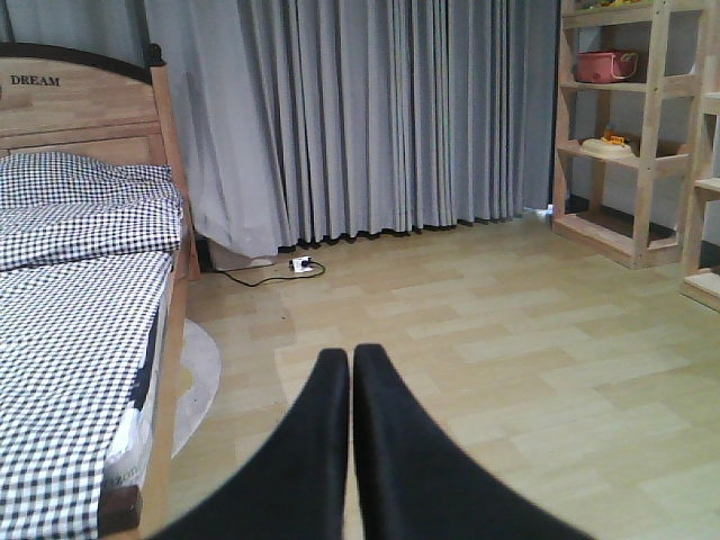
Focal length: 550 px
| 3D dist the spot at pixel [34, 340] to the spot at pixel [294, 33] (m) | 2.06 |
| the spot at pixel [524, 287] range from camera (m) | 2.50 |
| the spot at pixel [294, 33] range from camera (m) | 2.80 |
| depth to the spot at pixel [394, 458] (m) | 0.08 |
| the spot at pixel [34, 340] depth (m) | 1.23 |
